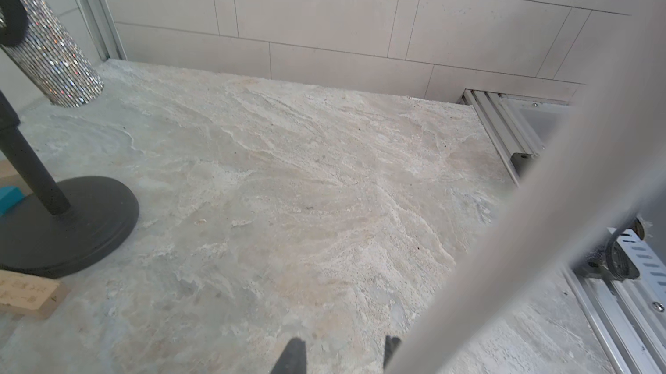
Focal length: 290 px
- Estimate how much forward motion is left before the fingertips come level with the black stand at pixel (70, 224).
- Roughly 16.8 cm ahead of the tips.
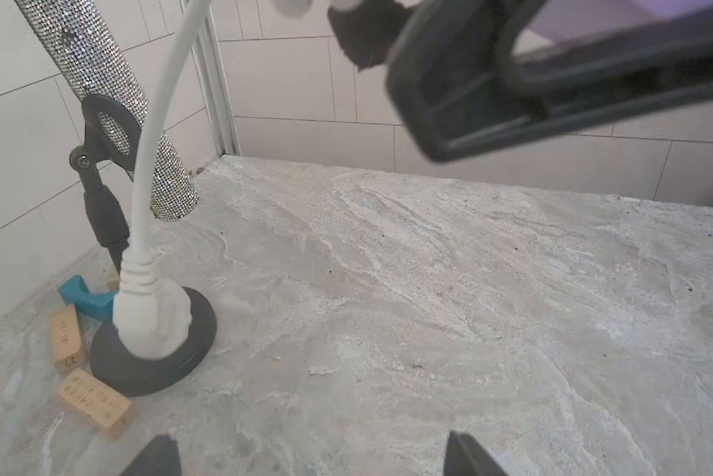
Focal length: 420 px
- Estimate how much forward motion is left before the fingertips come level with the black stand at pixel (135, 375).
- Roughly 19.0 cm ahead of the tips.
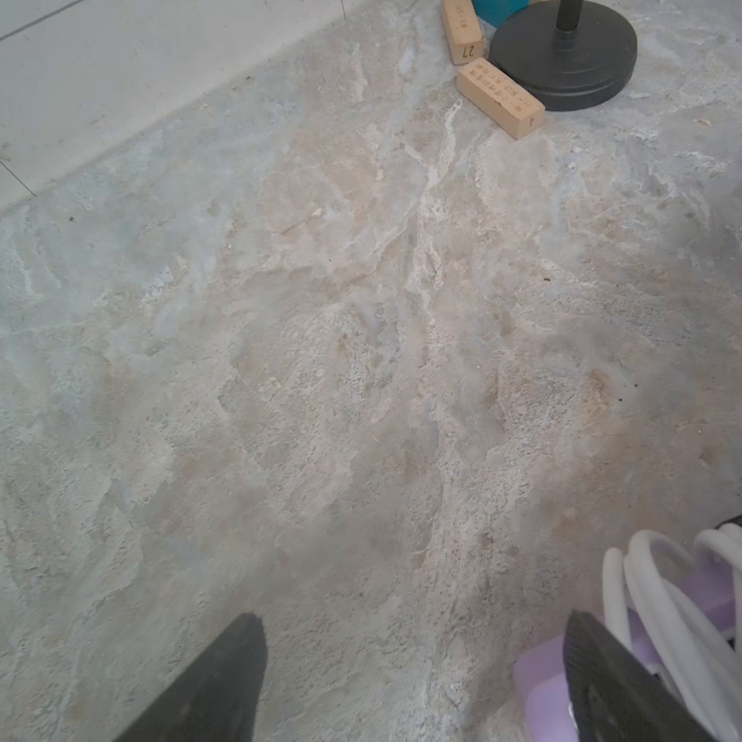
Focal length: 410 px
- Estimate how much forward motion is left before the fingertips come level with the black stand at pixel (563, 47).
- Roughly 33.5 cm ahead of the tips.
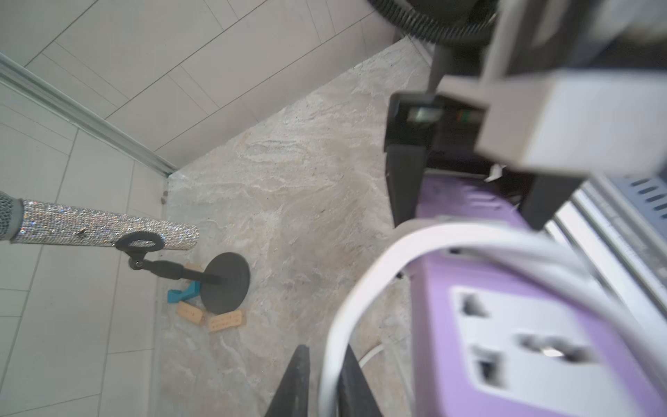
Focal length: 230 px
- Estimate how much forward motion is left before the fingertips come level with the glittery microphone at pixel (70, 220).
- Roughly 15.3 cm ahead of the tips.
